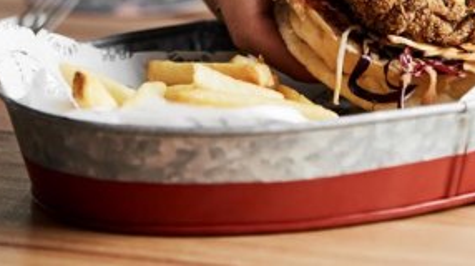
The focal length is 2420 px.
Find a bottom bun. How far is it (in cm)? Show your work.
Location: (372, 78)
Edges: (276, 20), (459, 98)
Size in pixels = √((459 − 276)² + (98 − 20)²) = 199 px
Physical size ≈ 8.6 cm
Distance from the camera = focal length × physical size / size in pixels = 2420 × 8.6 / 199 = 104.6 cm
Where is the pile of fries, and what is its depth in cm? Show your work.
Location: (191, 85)
Edges: (65, 78), (334, 112)
Size in pixels = √((334 − 65)² + (112 − 78)²) = 271 px
Physical size ≈ 10.9 cm
Distance from the camera = focal length × physical size / size in pixels = 2420 × 10.9 / 271 = 97.3 cm
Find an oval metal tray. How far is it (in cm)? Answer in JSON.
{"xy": [309, 157], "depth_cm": 92.1}
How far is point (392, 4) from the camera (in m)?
1.013
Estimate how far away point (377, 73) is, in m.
1.014
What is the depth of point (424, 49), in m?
1.011
